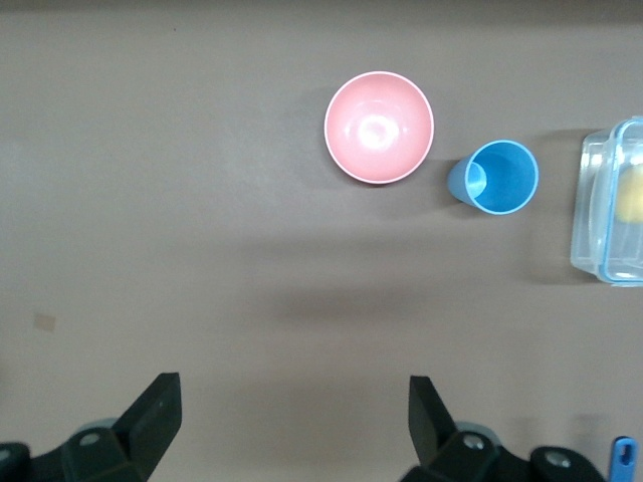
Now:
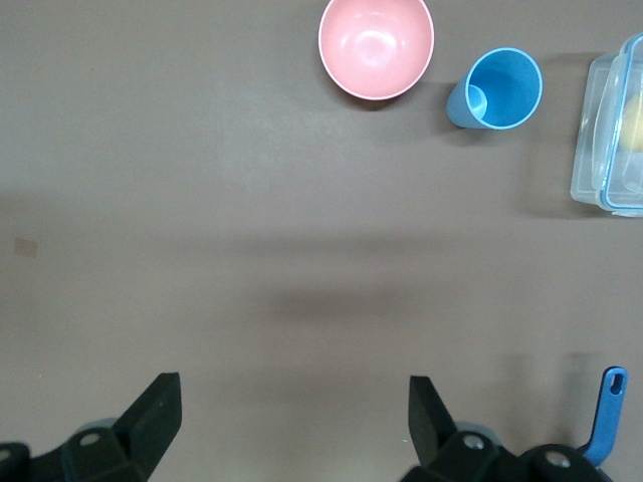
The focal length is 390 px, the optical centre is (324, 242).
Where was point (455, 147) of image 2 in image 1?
[457, 219]
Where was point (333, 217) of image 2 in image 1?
[340, 288]
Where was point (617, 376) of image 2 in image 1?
[627, 446]
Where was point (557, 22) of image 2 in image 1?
[549, 102]
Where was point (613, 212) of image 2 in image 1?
[612, 284]
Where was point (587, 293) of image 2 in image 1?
[591, 356]
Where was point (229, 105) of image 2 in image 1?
[239, 186]
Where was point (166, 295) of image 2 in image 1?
[179, 366]
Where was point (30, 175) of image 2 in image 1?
[51, 254]
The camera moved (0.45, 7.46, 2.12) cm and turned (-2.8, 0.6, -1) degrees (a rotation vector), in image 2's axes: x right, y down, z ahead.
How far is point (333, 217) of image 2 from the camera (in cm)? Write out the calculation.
Match in image 1: (340, 288)
Lens distortion: small
Corrected for the turn = (340, 288) rotated by (2.8, -0.6, 1) degrees = (335, 269)
Parallax in y = 269 − 217 = 52 px
Pixels from centre = 269 − 242 = 27 px
Depth = (focal length × move down − pixels from centre × move ahead) ÷ parallax = (390 × 7.46 − 27 × 2.12) ÷ 52 = (2909.4 − 57.24) ÷ 52 = 2852.16 ÷ 52 = 54.8 cm
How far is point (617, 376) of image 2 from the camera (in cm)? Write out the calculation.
Match in image 1: (627, 446)
Lens distortion: small
Corrected for the turn = (627, 446) rotated by (2.8, -0.6, 1) degrees = (610, 426)
Parallax in y = 426 − 376 = 50 px
Pixels from centre = 426 − 242 = 184 px
Depth = (focal length × move down − pixels from centre × move ahead) ÷ parallax = (390 × 7.46 − 184 × 2.12) ÷ 50 = (2909.4 − 390.08) ÷ 50 = 2519.32 ÷ 50 = 50.4 cm
